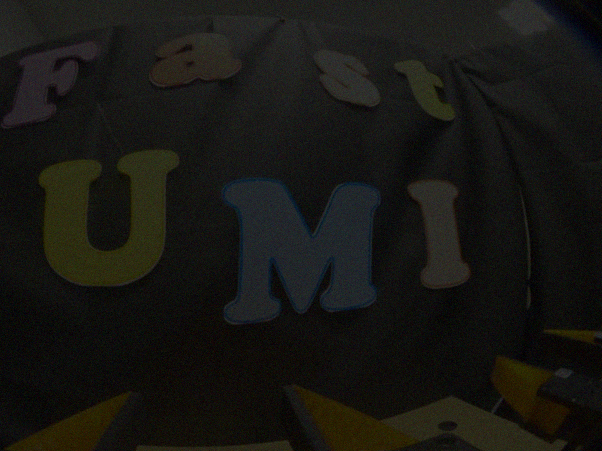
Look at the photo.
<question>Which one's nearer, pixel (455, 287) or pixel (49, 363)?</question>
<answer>Pixel (49, 363) is in front.</answer>
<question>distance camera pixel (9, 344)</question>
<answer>Approximately 405 mm.</answer>
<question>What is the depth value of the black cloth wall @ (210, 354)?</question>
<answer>Roughly 577 mm from the viewpoint.</answer>
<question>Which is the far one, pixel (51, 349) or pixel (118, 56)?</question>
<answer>Pixel (118, 56) is more distant.</answer>
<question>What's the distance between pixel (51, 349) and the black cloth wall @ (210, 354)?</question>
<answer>380 mm</answer>
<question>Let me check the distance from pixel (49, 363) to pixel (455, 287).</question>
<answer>Just about 1087 mm.</answer>
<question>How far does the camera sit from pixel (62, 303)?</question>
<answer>About 485 mm from the camera.</answer>
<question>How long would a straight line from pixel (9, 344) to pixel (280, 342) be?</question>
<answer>That's roughly 668 mm.</answer>
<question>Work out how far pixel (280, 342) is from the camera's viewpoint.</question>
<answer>About 625 mm.</answer>
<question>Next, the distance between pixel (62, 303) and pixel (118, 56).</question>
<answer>About 781 mm, straight-line.</answer>
